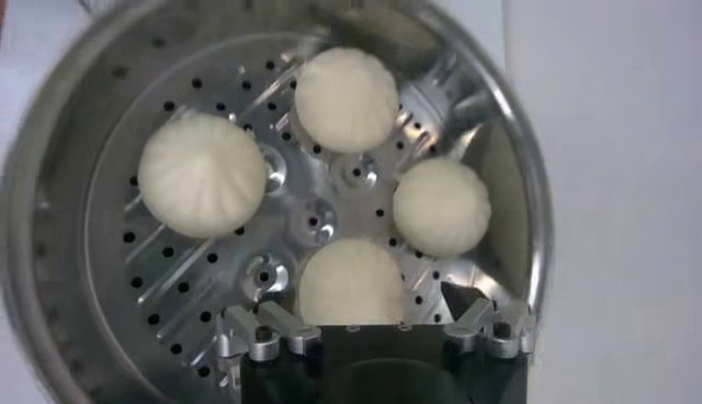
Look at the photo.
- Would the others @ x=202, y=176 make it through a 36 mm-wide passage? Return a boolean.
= False
